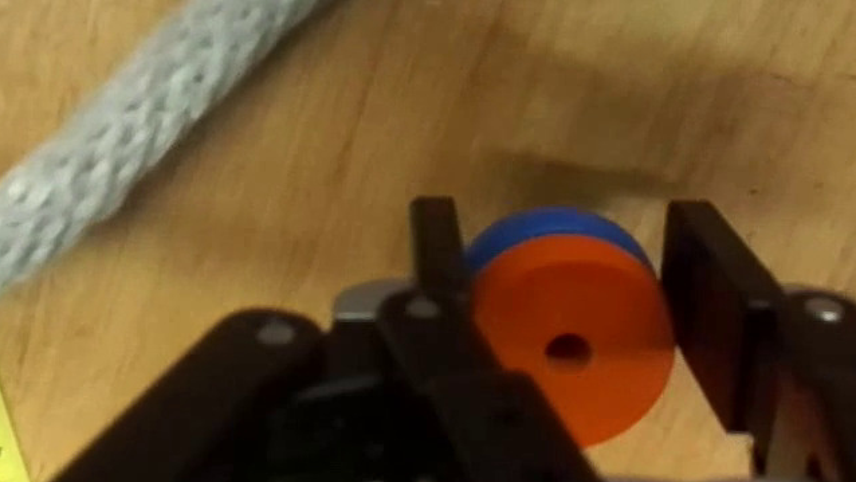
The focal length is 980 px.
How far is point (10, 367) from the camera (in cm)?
21.2
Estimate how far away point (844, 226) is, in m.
0.211
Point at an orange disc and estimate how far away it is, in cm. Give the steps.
Pixel: (572, 314)
Edges: (510, 250), (657, 399)
Apparent size = √((657 - 510)² + (399 - 250)²) = 209 px
Real size ≈ 3.5 cm
Distance = focal length · real size / apparent size = 980 · 3.5 / 209 = 16.4 cm
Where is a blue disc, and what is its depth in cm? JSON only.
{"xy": [560, 220], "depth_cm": 17.0}
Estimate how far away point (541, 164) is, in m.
0.204
